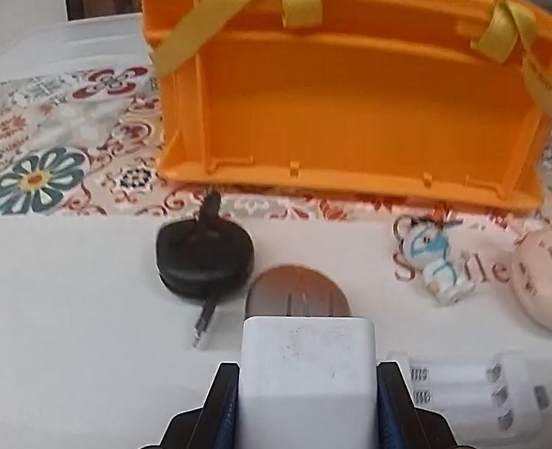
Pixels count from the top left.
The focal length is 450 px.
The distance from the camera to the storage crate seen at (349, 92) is 0.267 meters.
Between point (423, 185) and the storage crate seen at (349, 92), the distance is 0.088 meters.
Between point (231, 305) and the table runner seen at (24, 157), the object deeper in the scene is the table runner seen at (24, 157).
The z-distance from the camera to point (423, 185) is 0.303 meters.
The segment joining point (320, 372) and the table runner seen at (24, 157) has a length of 0.368 meters.
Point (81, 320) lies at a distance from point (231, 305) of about 0.086 meters.
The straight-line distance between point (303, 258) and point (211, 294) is 0.067 meters.
